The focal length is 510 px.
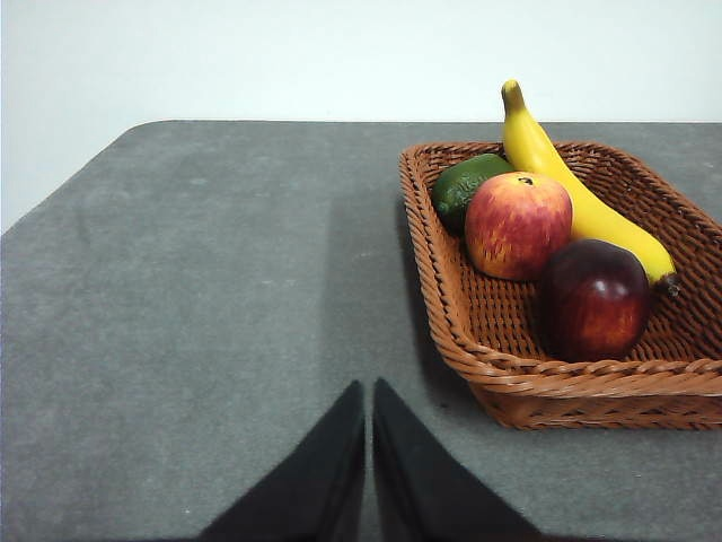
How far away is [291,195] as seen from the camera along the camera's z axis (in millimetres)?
496

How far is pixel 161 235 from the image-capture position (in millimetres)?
424

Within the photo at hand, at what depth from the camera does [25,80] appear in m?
0.65

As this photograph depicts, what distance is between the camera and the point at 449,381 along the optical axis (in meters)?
0.29

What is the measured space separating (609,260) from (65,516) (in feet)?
0.92

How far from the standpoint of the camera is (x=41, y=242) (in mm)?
410

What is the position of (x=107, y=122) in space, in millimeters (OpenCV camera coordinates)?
(-349, -199, 687)

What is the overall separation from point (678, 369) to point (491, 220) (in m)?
0.15

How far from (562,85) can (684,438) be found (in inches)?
22.07

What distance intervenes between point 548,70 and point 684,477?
0.58m

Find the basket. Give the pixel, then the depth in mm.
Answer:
[587,379], 210 mm

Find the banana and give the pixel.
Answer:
(564, 181)

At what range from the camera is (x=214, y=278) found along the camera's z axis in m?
0.37

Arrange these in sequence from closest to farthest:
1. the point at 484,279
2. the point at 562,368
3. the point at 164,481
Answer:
the point at 562,368, the point at 164,481, the point at 484,279

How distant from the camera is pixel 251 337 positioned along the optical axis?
0.32 m

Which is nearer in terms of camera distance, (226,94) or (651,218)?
(651,218)

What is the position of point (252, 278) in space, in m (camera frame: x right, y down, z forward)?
(-0.086, 0.005, 0.373)

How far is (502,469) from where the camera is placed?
0.24 m

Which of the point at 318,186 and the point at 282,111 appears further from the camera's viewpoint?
the point at 282,111
